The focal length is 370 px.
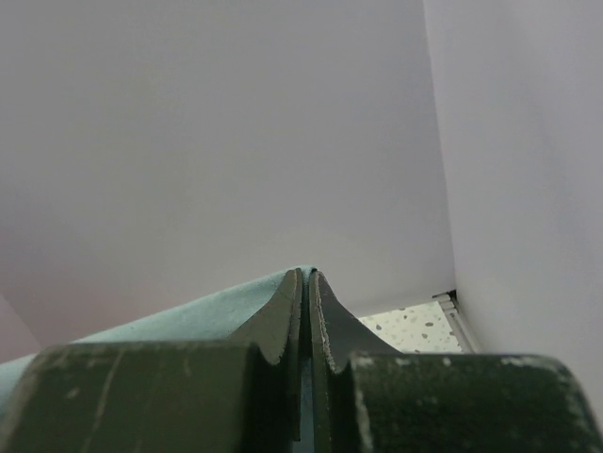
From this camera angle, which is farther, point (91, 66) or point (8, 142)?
point (8, 142)

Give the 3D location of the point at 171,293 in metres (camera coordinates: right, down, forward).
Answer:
(-0.368, 0.164, 0.986)

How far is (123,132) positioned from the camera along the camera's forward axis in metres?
0.79

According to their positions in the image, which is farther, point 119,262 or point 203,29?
point 119,262

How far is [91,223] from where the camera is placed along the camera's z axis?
0.89 m

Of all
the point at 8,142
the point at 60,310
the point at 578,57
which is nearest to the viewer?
the point at 578,57

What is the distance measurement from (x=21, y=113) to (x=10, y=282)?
1.523 feet

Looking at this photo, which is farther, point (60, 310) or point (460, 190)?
point (60, 310)

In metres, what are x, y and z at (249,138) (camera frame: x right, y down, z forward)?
(-0.129, -0.202, 0.799)

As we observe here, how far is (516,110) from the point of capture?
1.499 feet

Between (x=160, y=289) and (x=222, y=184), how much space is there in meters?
0.35

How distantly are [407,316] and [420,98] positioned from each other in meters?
0.52

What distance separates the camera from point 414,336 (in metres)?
0.88

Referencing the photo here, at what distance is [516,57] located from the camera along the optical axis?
0.42 metres

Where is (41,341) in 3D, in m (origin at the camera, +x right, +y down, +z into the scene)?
(-0.772, 0.314, 1.057)

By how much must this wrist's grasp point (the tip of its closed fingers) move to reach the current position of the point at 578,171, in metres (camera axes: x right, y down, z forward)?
(0.275, -0.079, 0.221)

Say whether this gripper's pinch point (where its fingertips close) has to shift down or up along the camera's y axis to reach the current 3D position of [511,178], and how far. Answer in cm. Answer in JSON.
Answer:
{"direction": "up", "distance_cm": 9.4}

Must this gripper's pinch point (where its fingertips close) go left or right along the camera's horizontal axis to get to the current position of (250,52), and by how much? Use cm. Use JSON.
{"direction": "left", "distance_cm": 11.4}

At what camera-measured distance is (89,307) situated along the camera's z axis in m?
1.00

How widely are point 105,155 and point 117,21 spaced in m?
0.27

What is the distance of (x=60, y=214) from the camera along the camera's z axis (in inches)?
34.46

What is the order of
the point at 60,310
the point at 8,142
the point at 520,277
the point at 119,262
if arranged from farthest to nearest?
the point at 60,310
the point at 119,262
the point at 8,142
the point at 520,277

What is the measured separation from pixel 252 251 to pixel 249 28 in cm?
49.3

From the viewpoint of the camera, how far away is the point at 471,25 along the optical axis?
51.4cm

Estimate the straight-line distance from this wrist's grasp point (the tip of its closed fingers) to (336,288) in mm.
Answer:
849

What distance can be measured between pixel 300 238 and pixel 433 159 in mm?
360

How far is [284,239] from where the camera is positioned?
0.92m
